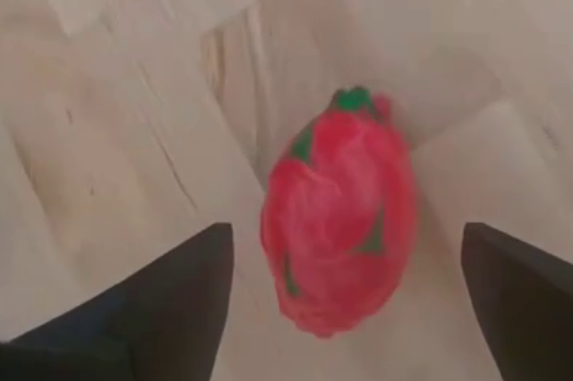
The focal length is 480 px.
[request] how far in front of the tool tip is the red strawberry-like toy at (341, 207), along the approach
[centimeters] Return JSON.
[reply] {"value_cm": 1.0}
